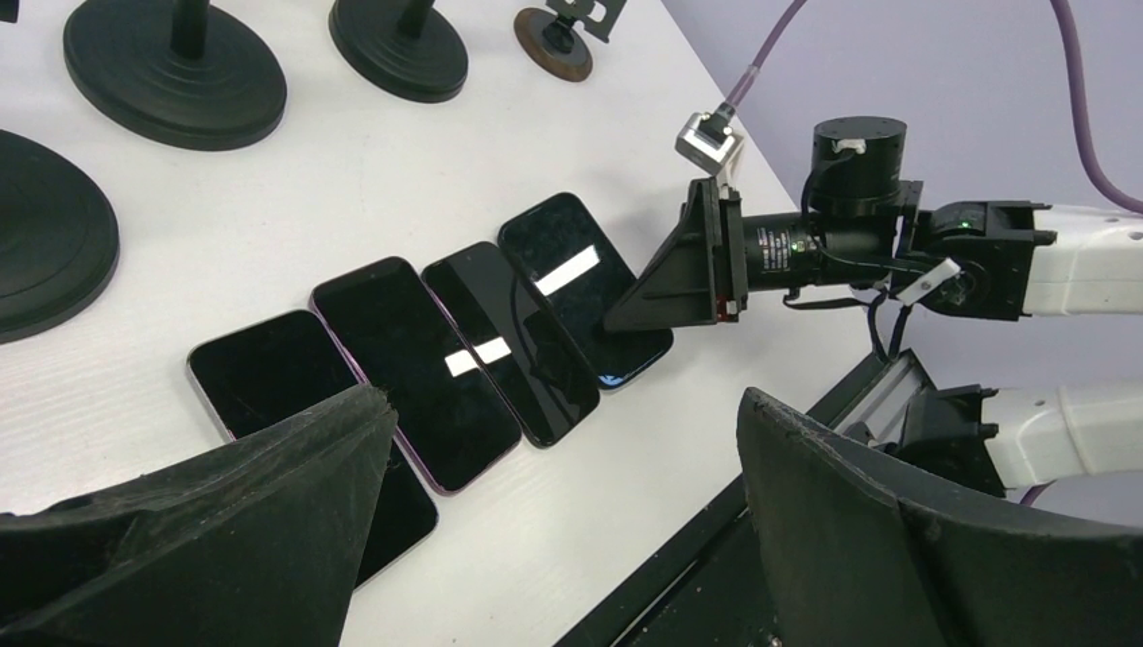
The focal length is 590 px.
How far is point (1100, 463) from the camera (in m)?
0.390
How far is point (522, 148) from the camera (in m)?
0.512
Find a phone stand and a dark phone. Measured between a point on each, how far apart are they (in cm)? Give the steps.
Phone stand: pixel (177, 70), depth ≈ 34.0 cm
Dark phone: pixel (387, 322), depth ≈ 35.7 cm
Gap in the image plane ≈ 19.0 cm
Depth gap = 35.7 − 34.0 = 1.7 cm
Distance = √(gap in the image plane² + depth gap²) = √(19.0² + 1.7²) = 19.1 cm
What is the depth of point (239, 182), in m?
0.352
